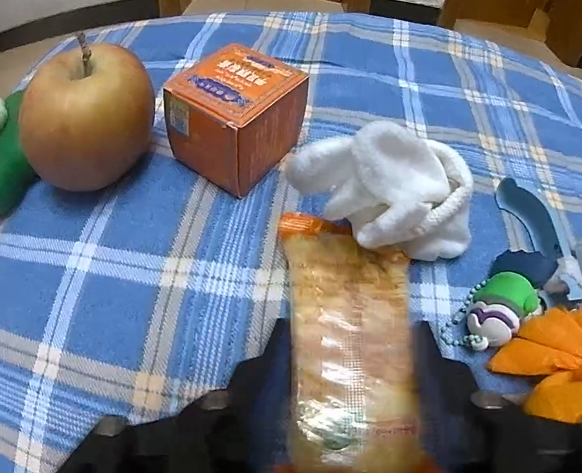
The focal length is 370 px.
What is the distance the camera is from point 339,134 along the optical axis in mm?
190

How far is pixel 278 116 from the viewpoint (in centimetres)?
14.9

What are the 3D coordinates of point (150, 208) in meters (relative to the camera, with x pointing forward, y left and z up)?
(0.159, 0.064, 0.012)

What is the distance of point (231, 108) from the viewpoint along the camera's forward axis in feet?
0.438

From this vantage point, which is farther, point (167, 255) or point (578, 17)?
point (578, 17)

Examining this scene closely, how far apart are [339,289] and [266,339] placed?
0.032m

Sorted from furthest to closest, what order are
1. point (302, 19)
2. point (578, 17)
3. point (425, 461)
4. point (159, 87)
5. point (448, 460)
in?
point (578, 17) > point (302, 19) > point (159, 87) > point (425, 461) > point (448, 460)

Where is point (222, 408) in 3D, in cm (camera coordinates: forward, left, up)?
(7.7, 1.7, -3.9)

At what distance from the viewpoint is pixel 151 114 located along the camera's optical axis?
0.512ft

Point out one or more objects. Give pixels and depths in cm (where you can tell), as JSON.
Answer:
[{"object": "white glove", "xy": [393, 186], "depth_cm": 9.9}, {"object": "apple", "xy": [87, 116], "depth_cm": 12.6}, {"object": "long clear snack packet", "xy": [347, 270]}, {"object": "keychain toy", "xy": [501, 313], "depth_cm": 11.6}, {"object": "orange carton", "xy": [236, 113], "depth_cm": 13.2}, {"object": "blue plaid tablecloth", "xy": [78, 295], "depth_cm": 13.4}]

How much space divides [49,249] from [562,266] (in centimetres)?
23.0

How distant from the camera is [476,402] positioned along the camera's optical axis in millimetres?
70

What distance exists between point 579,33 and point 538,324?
2371 mm

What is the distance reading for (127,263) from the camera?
14.4 centimetres

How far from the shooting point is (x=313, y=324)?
0.113m

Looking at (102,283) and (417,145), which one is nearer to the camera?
(417,145)

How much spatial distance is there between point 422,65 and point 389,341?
21.3 cm

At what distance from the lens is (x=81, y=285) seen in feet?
0.448
